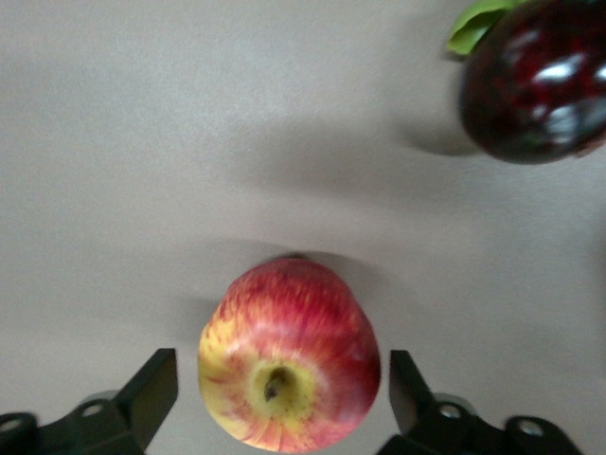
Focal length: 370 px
I want to know how far the apple near (289, 355) is from pixel (135, 75). Answer: 5.5 inches
the depth at the apple near (289, 355)? Answer: 4.7 inches
How far from the camera would you say pixel (275, 300) is? Answer: 5.0 inches
